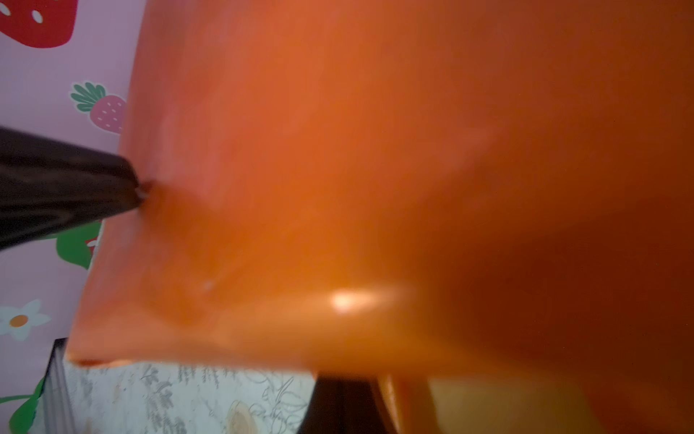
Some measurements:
| viewer distance to point (x=72, y=415) | 31.5 cm. |
| point (x=358, y=399) depth (from camera) | 6.5 cm. |
| larger camera distance point (x=234, y=382) or point (x=63, y=323) | Point (x=63, y=323). |
| range point (x=78, y=120) to point (x=72, y=415) | 42.7 cm. |
| 3D distance between point (x=63, y=323) and point (x=109, y=83) | 42.0 cm. |
| estimated 3D distance, point (x=363, y=383) to point (x=234, y=382) | 11.7 cm. |
| depth to point (x=363, y=383) | 6.9 cm. |
| point (x=109, y=83) camera depth | 44.9 cm. |
